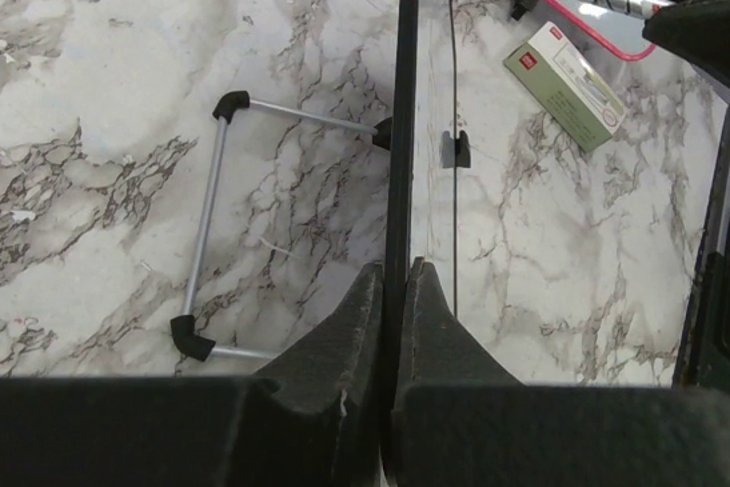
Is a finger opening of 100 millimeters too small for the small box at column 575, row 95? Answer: no
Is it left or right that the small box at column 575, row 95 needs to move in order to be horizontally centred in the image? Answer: left
